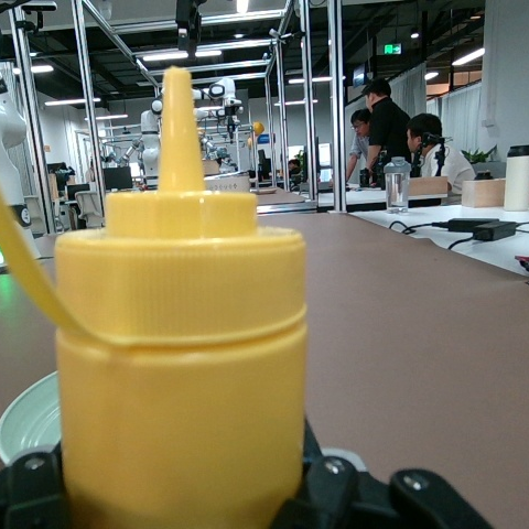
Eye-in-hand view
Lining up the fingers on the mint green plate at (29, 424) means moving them 13cm to the left and 7cm down.
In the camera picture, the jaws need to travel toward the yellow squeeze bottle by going up.
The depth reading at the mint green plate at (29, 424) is 31cm.
